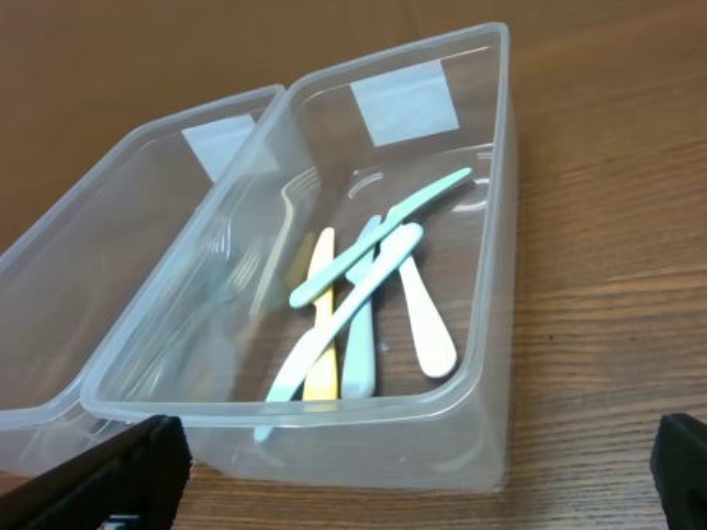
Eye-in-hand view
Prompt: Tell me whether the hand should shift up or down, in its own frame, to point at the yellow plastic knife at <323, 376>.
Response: down

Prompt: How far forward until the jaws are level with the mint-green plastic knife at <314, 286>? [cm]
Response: 24

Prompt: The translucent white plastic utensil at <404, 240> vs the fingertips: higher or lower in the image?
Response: higher

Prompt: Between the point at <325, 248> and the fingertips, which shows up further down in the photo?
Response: the fingertips

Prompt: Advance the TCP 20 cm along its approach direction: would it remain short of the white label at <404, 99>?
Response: yes

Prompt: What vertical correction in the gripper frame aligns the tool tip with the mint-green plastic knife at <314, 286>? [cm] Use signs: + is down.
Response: 10

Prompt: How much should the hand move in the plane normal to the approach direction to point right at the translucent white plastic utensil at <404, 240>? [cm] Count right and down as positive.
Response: (-1, 6)

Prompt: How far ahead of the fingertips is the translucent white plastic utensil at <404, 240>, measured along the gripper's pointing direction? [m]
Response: 0.25

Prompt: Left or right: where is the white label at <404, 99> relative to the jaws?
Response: left

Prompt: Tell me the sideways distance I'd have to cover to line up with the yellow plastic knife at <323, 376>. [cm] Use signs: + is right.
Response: -6

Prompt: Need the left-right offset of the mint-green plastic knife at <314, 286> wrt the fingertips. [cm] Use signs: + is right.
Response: -7

